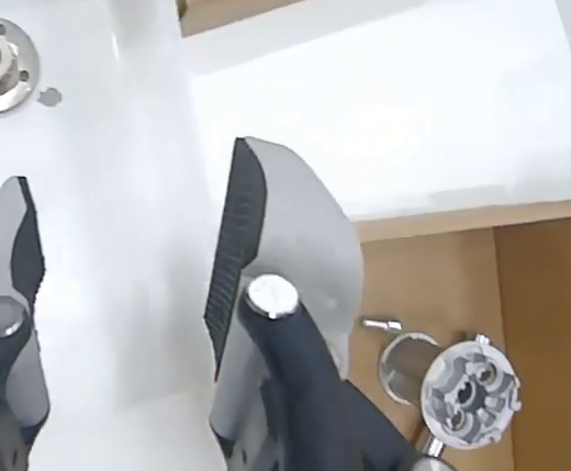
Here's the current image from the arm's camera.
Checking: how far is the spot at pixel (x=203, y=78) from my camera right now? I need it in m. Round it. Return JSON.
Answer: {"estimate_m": 0.31}
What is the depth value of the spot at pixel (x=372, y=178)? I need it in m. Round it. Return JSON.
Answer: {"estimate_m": 0.36}
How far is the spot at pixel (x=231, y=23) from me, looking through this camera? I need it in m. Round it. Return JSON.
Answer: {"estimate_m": 0.31}
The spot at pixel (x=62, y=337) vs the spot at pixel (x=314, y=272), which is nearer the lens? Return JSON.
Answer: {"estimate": "spot at pixel (x=314, y=272)"}
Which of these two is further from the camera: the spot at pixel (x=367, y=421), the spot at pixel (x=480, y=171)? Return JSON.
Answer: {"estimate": "spot at pixel (x=480, y=171)"}
